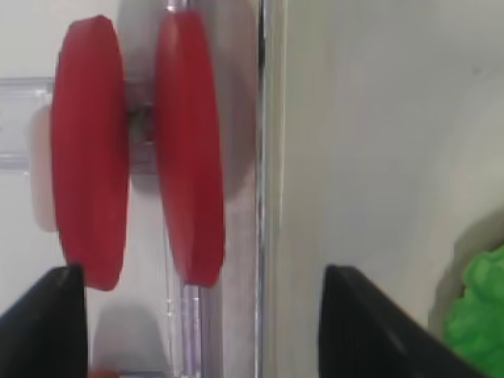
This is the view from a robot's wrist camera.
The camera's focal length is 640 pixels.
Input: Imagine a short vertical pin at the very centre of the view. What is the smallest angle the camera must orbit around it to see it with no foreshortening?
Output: 68°
